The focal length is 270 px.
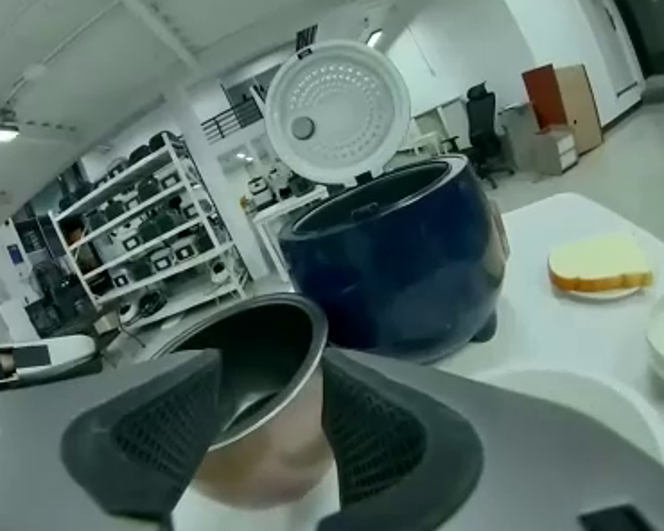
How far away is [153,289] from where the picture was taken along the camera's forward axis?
9.744 feet

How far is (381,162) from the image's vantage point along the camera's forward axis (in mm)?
460

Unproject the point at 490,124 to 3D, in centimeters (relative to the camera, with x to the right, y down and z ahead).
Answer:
(177.4, -141.5, 256.8)

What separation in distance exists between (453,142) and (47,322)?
7.223 metres

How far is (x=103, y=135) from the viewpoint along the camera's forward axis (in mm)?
2434

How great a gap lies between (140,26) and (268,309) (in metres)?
2.846

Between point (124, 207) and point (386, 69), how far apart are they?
10.882 feet

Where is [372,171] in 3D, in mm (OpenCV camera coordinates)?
(75, -163, 464)

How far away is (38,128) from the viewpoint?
1671 millimetres

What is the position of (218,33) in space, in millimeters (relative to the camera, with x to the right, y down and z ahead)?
(-1170, -2583, 2151)

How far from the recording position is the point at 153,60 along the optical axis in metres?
1.982

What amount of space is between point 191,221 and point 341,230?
2733mm

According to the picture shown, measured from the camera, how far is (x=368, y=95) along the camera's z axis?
1.409 feet

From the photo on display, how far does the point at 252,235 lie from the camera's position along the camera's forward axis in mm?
3096

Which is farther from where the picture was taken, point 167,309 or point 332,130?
point 167,309

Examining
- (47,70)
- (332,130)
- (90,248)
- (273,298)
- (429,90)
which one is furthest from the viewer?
(429,90)

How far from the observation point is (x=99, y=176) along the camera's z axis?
2409mm

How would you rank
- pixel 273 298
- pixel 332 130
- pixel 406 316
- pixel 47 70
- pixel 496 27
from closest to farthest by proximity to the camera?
1. pixel 406 316
2. pixel 273 298
3. pixel 332 130
4. pixel 47 70
5. pixel 496 27

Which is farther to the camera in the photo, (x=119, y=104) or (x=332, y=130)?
(x=119, y=104)

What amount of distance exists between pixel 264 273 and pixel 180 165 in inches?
62.56

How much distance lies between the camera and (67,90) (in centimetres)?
153.6

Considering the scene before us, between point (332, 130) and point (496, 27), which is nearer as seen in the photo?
point (332, 130)
